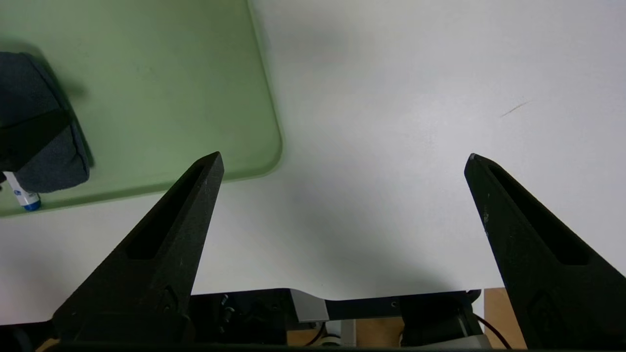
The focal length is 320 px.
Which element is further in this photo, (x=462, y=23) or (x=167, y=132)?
(x=167, y=132)

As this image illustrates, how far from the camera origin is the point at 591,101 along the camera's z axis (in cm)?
25.7

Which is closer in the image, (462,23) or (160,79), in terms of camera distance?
(462,23)

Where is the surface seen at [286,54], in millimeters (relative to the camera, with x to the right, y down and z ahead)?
(-25, -107, 273)

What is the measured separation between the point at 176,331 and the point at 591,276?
0.085 metres

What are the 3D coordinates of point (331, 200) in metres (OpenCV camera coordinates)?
(0.016, 0.023, 0.318)

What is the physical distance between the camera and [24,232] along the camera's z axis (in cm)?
38.1

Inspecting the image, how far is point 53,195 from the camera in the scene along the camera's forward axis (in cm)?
35.3

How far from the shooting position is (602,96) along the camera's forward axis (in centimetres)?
25.5

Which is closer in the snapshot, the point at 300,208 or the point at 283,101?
the point at 283,101

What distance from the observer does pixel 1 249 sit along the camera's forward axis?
1.295ft

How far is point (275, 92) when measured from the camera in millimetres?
286

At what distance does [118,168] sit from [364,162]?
25.5 cm

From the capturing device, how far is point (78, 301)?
62 mm

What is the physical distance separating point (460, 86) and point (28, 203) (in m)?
0.456

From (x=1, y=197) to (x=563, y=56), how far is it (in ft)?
1.907

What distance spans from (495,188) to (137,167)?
0.334 metres

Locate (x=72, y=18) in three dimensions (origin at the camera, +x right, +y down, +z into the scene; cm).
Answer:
(-21.8, -14.3, 28.2)

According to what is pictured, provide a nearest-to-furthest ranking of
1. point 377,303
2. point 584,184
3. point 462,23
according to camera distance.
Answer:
point 462,23, point 584,184, point 377,303

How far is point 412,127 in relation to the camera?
11.11 inches

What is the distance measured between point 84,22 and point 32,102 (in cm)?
8.5

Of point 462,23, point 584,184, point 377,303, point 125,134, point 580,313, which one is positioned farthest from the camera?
point 377,303

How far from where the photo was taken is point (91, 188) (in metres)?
0.344
